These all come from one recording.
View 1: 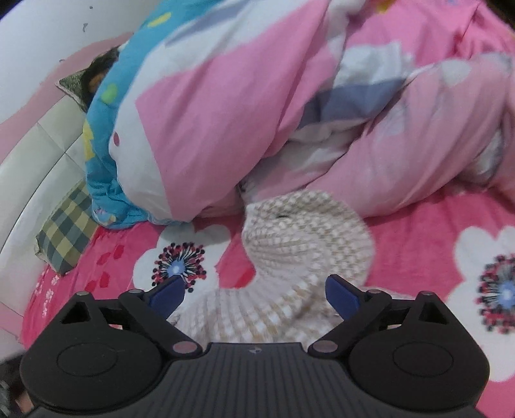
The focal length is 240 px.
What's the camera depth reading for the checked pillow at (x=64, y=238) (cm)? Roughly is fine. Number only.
59

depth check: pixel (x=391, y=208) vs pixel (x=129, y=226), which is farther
pixel (x=129, y=226)

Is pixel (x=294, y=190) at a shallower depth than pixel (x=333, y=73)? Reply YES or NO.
NO

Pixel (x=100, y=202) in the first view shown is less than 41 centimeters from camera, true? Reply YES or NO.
NO

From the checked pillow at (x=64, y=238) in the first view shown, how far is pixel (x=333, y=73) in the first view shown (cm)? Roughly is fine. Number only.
81

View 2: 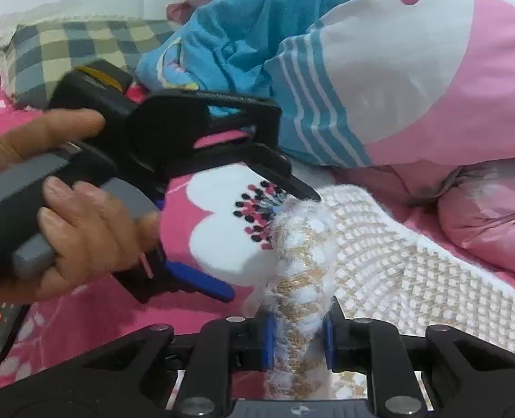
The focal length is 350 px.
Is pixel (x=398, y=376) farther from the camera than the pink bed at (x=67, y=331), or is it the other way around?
pink bed at (x=67, y=331)

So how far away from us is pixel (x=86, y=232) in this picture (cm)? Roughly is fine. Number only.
15

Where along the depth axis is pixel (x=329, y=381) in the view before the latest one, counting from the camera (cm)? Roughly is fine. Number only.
4

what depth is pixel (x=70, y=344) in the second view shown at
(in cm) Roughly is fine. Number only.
22

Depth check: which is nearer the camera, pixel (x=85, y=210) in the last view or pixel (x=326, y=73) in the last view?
pixel (x=85, y=210) in the last view

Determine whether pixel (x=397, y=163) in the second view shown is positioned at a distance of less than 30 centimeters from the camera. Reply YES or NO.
NO

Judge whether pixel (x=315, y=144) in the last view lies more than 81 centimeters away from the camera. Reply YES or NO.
NO

